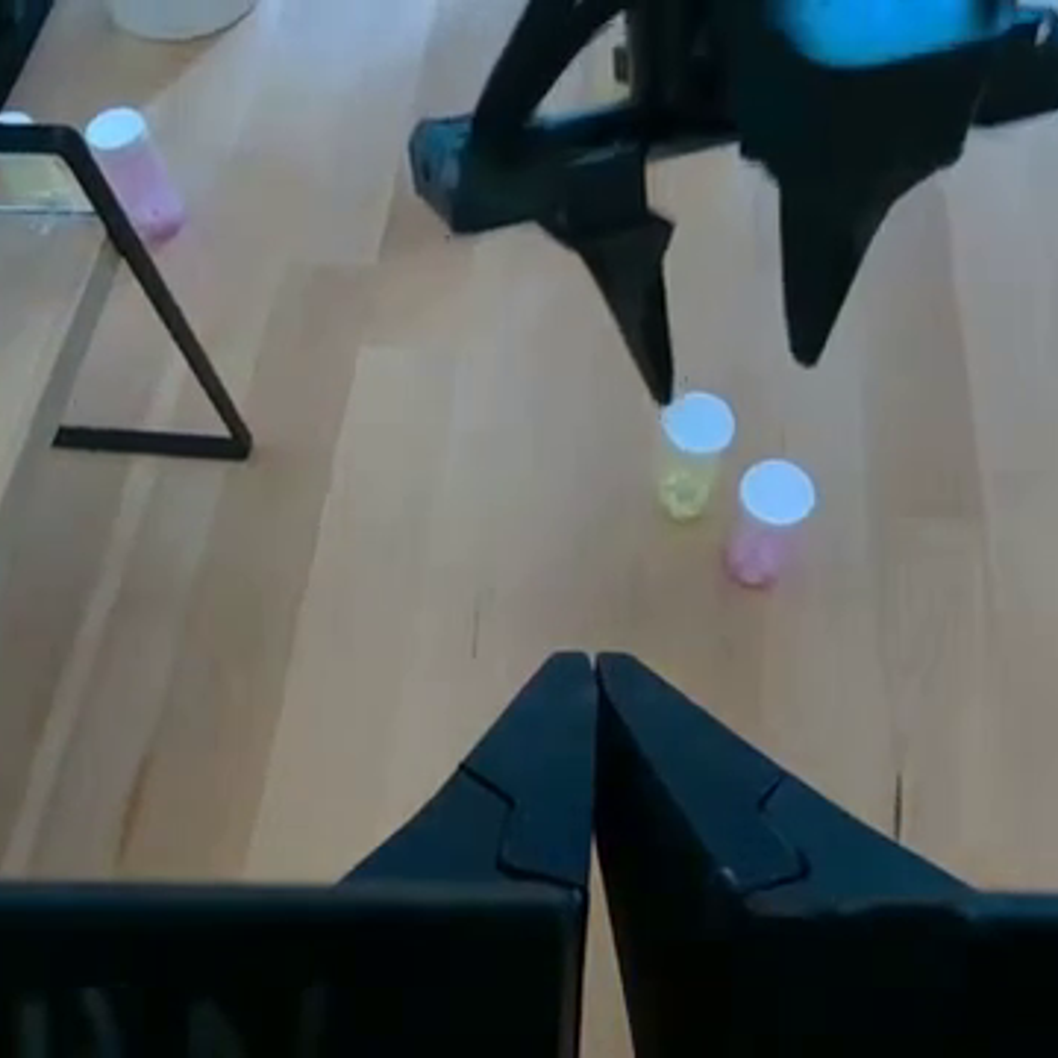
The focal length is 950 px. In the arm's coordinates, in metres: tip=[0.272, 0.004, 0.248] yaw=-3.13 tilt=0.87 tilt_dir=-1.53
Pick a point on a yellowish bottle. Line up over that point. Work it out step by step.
Yellowish bottle: pixel (692, 456)
Going straight down, the gripper lands at: (568, 954)
Offset right in the picture ≈ 0.051 m
Offset up in the picture ≈ 0.163 m
Picture right, in the arm's axes = (cos(yaw), sin(yaw)) = (cos(-3.13), sin(-3.13)) = (-1.000, -0.012)
Picture up, in the arm's axes = (-sin(yaw), cos(yaw)) = (0.012, -1.000)
Move = offset right × picture right + offset up × picture up = 0.051 × (-1.000, -0.012) + 0.163 × (0.012, -1.000) = (-0.049, -0.164) m
Target = tip + move = (0.272, 0.004) + (-0.049, -0.164) = (0.223, -0.160) m
Length of the move = √((-0.049)² + (-0.164)²) = 0.171 m
Lined up to begin with (within 0.02 m)? 0.171 ≥ 0.02, so no
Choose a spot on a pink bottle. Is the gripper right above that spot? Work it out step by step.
Pink bottle: pixel (768, 521)
Going straight down, the gripper lands at: (568, 954)
Offset right in the picture ≈ 0.074 m
Offset up in the picture ≈ 0.132 m
Picture right, in the arm's axes = (cos(yaw), sin(yaw)) = (cos(-3.13), sin(-3.13)) = (-1.000, -0.012)
Picture up, in the arm's axes = (-sin(yaw), cos(yaw)) = (0.012, -1.000)
Move = offset right × picture right + offset up × picture up = 0.074 × (-1.000, -0.012) + 0.132 × (0.012, -1.000) = (-0.072, -0.133) m
Target = tip + move = (0.272, 0.004) + (-0.072, -0.133) = (0.200, -0.129) m
Length of the move = √((-0.072)² + (-0.133)²) = 0.151 m
Lined up (within 0.02 m)? 0.151 ≥ 0.02, so no
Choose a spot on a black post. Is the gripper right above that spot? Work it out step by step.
Black post: pixel (160, 295)
Going straight down, the gripper lands at: (568, 954)
Offset right in the picture ≈ -0.139 m
Offset up in the picture ≈ 0.203 m
Picture right, in the arm's axes = (cos(yaw), sin(yaw)) = (cos(-3.13), sin(-3.13)) = (-1.000, -0.012)
Picture up, in the arm's axes = (-sin(yaw), cos(yaw)) = (0.012, -1.000)
Move = offset right × picture right + offset up × picture up = -0.139 × (-1.000, -0.012) + 0.203 × (0.012, -1.000) = (0.141, -0.201) m
Target = tip + move = (0.272, 0.004) + (0.141, -0.201) = (0.413, -0.197) m
Length of the move = √(0.141² + (-0.201)²) = 0.246 m
Lined up (within 0.02 m)? 0.246 ≥ 0.02, so no
